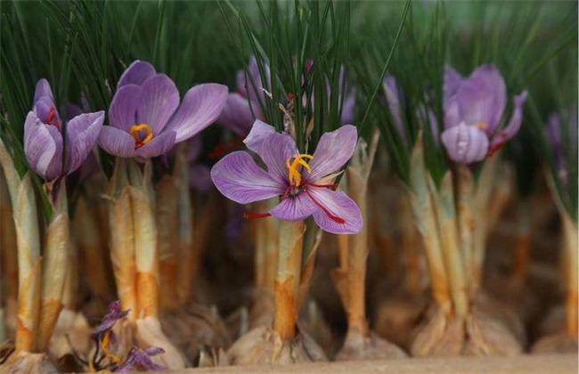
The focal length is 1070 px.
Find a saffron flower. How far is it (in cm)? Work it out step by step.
Position in the image: (293, 177)
Edges: (216, 163), (357, 207)
Apparent span = sqrt((357 - 216)^2 + (207 - 163)^2) = 148 px
Real span ≈ 5.5 cm
Distance = focal length * real span / apparent span = 1070 * 5.5 / 148 = 39.8 cm
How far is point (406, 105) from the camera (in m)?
0.46
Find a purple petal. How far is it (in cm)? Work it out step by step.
Position in the image: (243, 179)
Edges: (213, 166), (281, 194)
Apparent span = sqrt((281 - 213)^2 + (194 - 166)^2) = 74 px
Real span ≈ 2.7 cm
Distance = focal length * real span / apparent span = 1070 * 2.7 / 74 = 39.0 cm
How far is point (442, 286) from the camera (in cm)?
47.0
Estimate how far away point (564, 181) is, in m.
0.50
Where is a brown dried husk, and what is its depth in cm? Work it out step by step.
Position in the image: (273, 349)
Edges: (230, 348), (322, 351)
Apparent span = sqrt((322 - 230)^2 + (351 - 348)^2) = 92 px
Real span ≈ 3.7 cm
Distance = focal length * real span / apparent span = 1070 * 3.7 / 92 = 43.0 cm
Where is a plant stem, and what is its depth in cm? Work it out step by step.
Position in the image: (123, 239)
Edges: (118, 158), (130, 319)
Apparent span = sqrt((130 - 118)^2 + (319 - 158)^2) = 161 px
Real span ≈ 6.5 cm
Distance = focal length * real span / apparent span = 1070 * 6.5 / 161 = 43.2 cm
